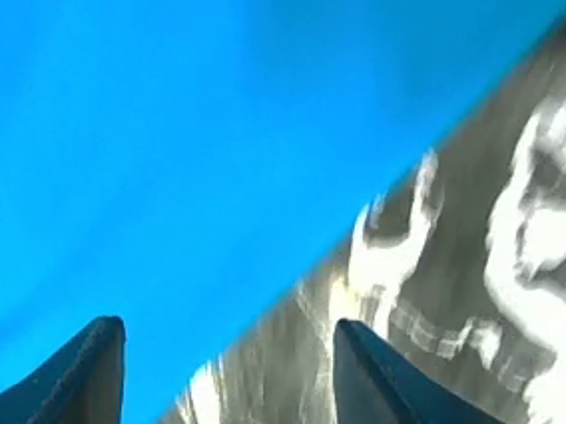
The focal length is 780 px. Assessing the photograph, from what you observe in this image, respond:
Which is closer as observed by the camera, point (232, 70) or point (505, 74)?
point (505, 74)

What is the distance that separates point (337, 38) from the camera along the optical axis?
187mm

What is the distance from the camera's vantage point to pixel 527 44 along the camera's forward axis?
6.77 inches

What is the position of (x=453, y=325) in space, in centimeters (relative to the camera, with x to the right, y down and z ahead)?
(4.9, 3.3, 23.0)

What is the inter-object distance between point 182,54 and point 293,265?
70mm

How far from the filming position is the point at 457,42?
177 millimetres

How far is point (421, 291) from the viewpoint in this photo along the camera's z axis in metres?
0.227

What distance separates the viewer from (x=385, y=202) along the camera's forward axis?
0.214 meters

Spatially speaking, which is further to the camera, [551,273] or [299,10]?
[551,273]

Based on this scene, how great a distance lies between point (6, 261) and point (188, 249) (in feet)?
0.280

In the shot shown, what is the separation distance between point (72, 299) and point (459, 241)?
147mm

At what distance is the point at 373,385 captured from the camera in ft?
0.357

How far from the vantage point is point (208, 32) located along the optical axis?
0.198 metres

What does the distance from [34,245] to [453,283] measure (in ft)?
0.485

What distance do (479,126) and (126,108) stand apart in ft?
0.322

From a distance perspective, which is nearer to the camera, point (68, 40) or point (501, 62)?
point (501, 62)

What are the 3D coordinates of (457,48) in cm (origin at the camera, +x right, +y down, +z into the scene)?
(3.9, -3.6, 17.8)

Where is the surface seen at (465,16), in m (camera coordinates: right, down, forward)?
(0.039, -0.042, 0.172)

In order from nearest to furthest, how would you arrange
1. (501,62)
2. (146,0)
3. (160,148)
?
(501,62) < (146,0) < (160,148)

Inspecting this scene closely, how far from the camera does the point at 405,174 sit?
0.667 ft

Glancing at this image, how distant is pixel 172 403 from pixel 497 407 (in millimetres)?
124

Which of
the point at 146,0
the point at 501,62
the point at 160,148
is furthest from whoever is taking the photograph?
the point at 160,148

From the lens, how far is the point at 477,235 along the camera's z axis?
0.687 feet
